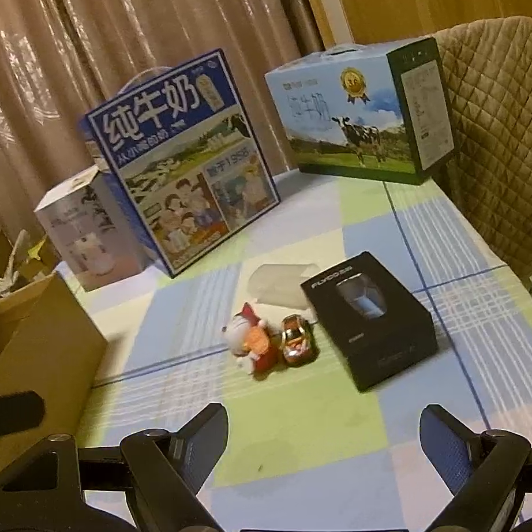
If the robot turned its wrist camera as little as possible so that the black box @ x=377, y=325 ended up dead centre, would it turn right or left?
Right

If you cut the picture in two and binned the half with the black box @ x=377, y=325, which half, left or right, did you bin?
Right

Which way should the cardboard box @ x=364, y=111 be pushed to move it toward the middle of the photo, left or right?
Left

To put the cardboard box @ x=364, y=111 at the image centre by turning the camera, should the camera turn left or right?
Right

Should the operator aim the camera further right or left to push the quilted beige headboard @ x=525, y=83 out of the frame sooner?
Left

